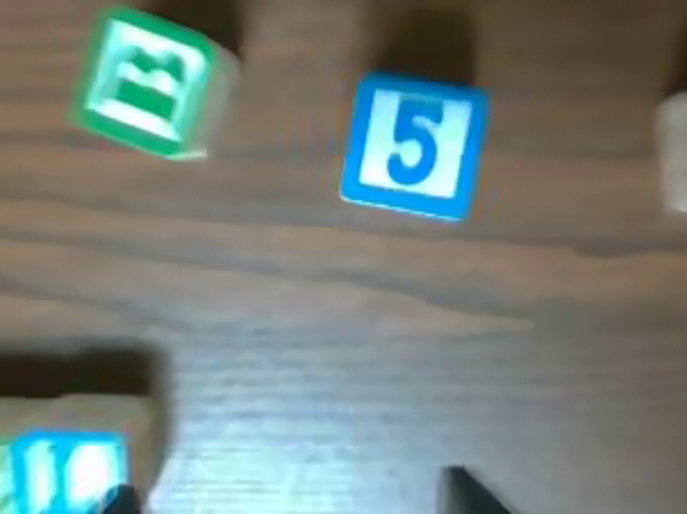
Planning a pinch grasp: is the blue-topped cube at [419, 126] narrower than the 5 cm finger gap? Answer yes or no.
yes
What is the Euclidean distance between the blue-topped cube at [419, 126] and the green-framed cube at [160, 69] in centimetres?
about 6.3 cm
